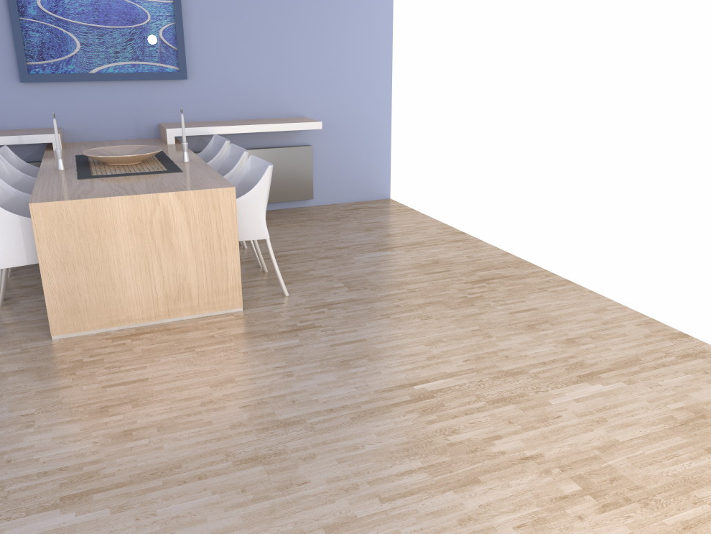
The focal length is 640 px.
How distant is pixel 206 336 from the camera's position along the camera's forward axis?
331cm

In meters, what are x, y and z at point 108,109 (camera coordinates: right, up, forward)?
(-2.02, 1.29, 5.20)

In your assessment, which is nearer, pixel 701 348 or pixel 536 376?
pixel 536 376

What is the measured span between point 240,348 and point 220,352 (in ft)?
0.34

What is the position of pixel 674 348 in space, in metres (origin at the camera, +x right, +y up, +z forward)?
(1.59, -0.40, 3.18)

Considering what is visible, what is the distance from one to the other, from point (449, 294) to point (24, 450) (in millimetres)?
2418

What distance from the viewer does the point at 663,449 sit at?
2366mm

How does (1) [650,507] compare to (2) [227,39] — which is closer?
(1) [650,507]

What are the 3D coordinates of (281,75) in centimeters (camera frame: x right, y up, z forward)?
(-66, 170, 566)

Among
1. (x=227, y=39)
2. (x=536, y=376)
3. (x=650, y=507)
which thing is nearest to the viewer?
(x=650, y=507)

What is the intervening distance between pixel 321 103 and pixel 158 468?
4.26m

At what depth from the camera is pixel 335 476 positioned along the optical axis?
2218 millimetres

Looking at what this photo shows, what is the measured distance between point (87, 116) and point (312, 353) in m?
3.27

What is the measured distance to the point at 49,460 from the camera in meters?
2.31

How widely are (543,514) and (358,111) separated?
463cm

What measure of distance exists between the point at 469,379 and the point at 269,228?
2884 millimetres

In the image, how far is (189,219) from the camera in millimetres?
3372

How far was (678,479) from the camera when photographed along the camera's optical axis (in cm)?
220

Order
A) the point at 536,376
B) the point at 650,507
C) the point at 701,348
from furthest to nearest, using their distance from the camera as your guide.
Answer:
1. the point at 701,348
2. the point at 536,376
3. the point at 650,507

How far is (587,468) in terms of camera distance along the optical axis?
226cm

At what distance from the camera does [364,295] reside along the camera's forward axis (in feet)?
12.7

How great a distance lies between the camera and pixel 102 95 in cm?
515

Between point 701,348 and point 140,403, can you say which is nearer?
point 140,403
